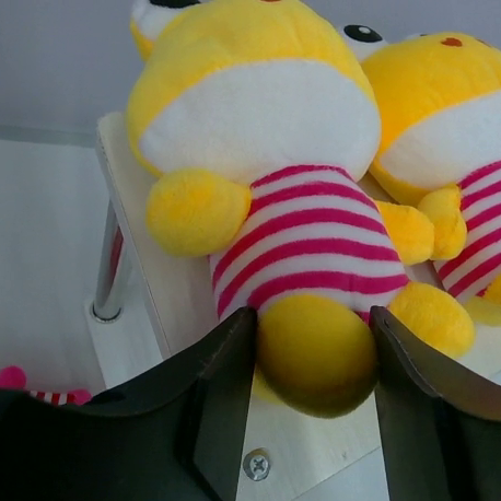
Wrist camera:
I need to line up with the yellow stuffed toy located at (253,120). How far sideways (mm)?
left 21

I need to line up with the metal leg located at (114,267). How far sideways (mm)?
left 152

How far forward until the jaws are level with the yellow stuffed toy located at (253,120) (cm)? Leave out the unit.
5.6

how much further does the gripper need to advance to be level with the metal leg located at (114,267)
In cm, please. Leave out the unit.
12.5

